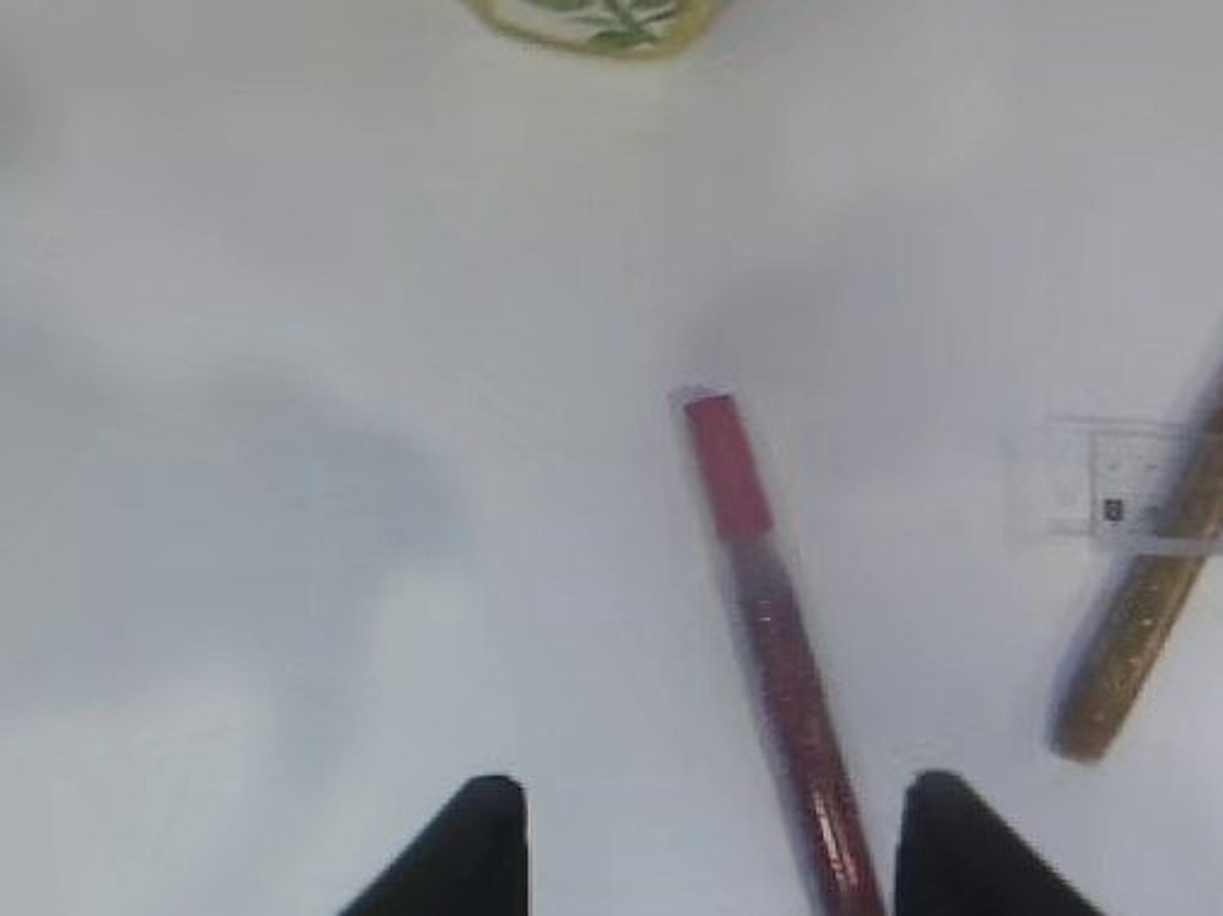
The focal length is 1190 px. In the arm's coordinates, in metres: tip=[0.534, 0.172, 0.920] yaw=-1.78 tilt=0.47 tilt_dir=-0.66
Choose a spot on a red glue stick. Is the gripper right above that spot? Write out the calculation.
Red glue stick: at (783, 667)
Going straight down, the gripper lands at: (563, 717)
Error right in the picture ≈ 0.048 m
Error up in the picture ≈ 0.011 m
Picture right, in the arm's axes = (cos(yaw), sin(yaw)) = (cos(-1.78), sin(-1.78)) = (-0.208, -0.978)
Picture up, in the arm's axes = (-sin(yaw), cos(yaw)) = (0.978, -0.208)
Move = error right * picture right + error up * picture up = 0.048 * (-0.208, -0.978) + 0.011 * (0.978, -0.208) = (0.001, -0.049) m
Target = tip + move = (0.534, 0.172) + (0.001, -0.049) = (0.535, 0.123) m
Length of the move = sqrt(0.001^2 + (-0.049)^2) = 0.049 m
Lined up (within 0.02 m)? 0.049 >= 0.02, so no
